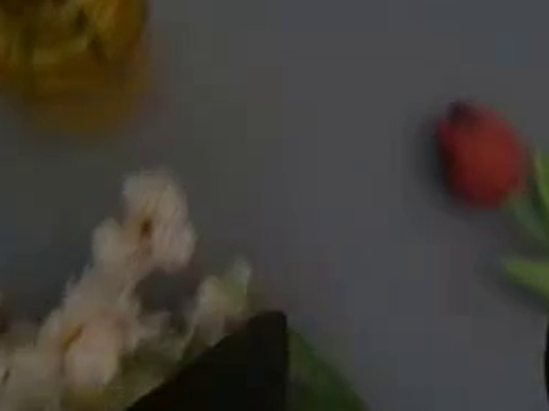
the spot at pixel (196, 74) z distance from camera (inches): 12
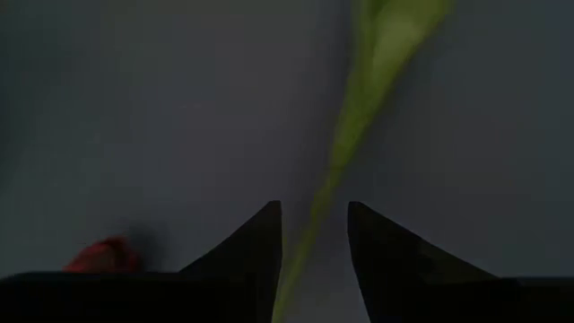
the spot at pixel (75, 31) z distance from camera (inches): 5
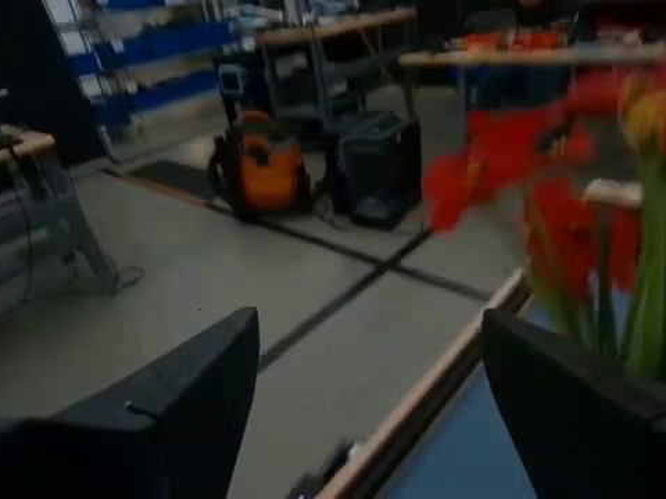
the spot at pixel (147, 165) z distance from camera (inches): 170
